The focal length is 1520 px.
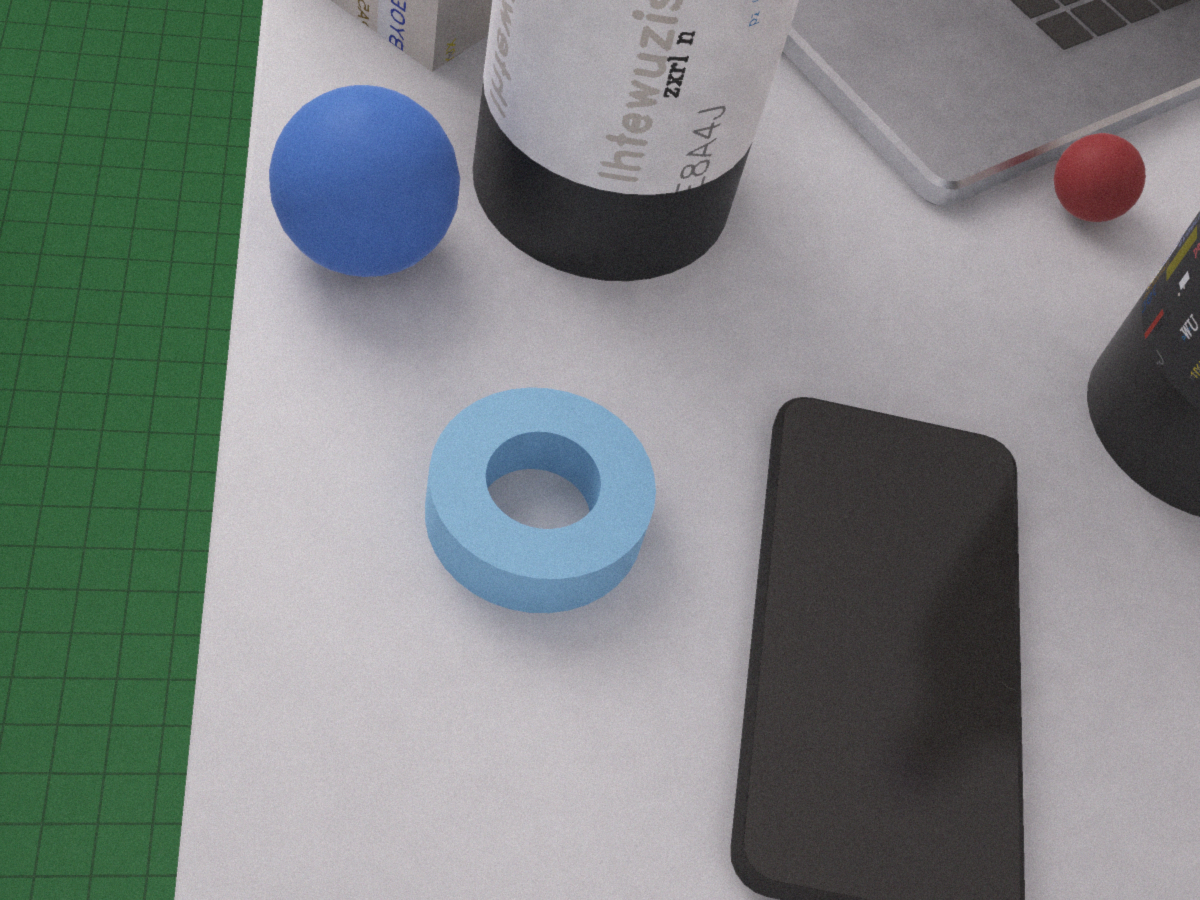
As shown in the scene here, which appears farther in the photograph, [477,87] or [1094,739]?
[477,87]

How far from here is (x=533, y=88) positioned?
0.436 m

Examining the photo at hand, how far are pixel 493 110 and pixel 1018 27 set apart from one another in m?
0.230

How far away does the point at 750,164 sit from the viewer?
527 millimetres

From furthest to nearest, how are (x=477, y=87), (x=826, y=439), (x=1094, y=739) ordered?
1. (x=477, y=87)
2. (x=826, y=439)
3. (x=1094, y=739)

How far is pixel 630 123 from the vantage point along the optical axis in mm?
431

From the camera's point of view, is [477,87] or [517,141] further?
[477,87]

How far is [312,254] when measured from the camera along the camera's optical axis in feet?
1.468

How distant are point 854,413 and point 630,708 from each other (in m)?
0.121

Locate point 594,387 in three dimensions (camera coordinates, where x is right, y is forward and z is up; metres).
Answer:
(-0.002, 0.461, 0.019)

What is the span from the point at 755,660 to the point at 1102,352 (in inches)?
6.92

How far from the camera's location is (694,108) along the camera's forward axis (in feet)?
1.409

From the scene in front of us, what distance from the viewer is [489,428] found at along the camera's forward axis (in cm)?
42.3

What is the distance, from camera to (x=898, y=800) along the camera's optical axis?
39.0 cm

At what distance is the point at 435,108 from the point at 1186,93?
28.4cm

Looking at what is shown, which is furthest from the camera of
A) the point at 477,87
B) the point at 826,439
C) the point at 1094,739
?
the point at 477,87

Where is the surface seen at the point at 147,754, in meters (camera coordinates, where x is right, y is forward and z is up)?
(-0.367, 1.227, -0.247)

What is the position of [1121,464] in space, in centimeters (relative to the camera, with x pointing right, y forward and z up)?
(16.3, 47.5, -0.5)

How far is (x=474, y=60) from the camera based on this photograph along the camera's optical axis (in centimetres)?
53.5

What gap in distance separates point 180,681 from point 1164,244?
3.125 feet

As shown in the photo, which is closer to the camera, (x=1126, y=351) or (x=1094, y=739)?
(x=1094, y=739)

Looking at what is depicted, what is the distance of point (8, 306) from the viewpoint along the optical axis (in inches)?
57.30

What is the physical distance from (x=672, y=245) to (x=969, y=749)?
0.592 feet
